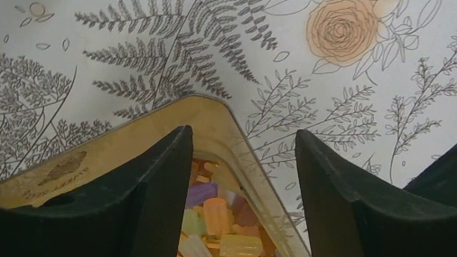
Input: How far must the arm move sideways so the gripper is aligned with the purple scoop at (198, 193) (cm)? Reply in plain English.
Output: The TCP must translate sideways to align with the purple scoop at (198, 193), by 2.9 cm left.
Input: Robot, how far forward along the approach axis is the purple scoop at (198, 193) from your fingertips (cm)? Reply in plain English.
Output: To be level with the purple scoop at (198, 193), the gripper must still advance 1.2 cm.
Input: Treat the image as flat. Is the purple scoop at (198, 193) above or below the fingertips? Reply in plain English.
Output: In the image, the purple scoop at (198, 193) is below the fingertips.
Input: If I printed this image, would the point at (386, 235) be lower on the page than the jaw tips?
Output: Yes.
